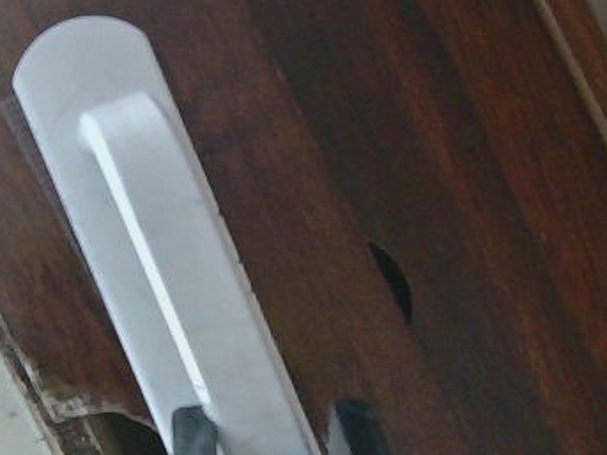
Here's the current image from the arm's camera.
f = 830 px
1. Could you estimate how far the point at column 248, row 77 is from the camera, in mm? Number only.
188
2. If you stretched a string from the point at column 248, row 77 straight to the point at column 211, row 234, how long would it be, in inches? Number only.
2.2
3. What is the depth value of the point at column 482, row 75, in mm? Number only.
259
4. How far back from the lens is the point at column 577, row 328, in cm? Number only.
26.2
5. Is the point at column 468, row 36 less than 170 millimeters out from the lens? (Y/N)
N.
